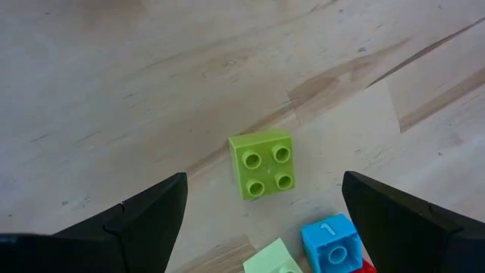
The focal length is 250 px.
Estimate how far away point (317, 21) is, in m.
0.136
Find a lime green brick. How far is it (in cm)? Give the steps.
Position in the image: (261, 164)
Edge pixels: (258, 132), (268, 194)
Apparent size = √((268 − 258)² + (194 − 132)²) = 63 px
True size ≈ 3.5 cm
Depth = focal length × true size / apparent size = 250 × 3.5 / 63 = 13.9 cm
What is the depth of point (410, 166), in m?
0.179
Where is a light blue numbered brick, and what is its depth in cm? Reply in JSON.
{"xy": [333, 242], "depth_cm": 15.6}
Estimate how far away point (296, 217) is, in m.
0.168
